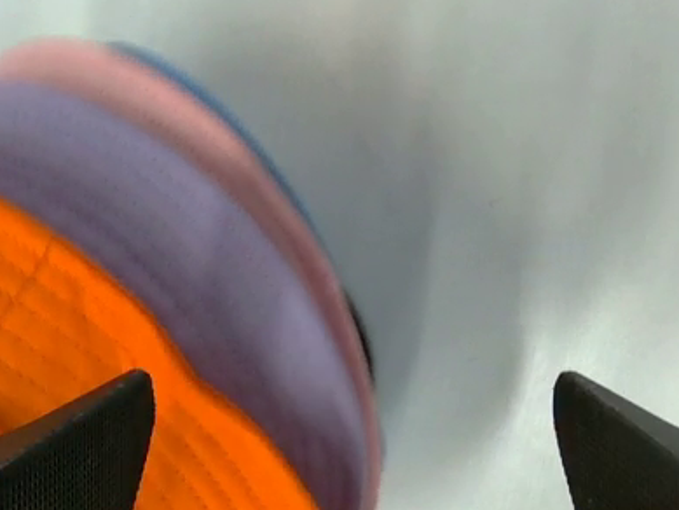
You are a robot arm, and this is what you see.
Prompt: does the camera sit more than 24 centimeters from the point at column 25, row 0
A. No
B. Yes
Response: B

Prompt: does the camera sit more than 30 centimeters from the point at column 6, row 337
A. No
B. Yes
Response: A

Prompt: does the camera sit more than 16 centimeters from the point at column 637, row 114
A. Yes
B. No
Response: A

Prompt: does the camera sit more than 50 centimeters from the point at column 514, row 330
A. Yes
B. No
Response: B

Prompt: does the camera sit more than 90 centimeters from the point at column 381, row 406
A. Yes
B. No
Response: B

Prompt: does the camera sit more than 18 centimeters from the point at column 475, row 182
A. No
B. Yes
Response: B

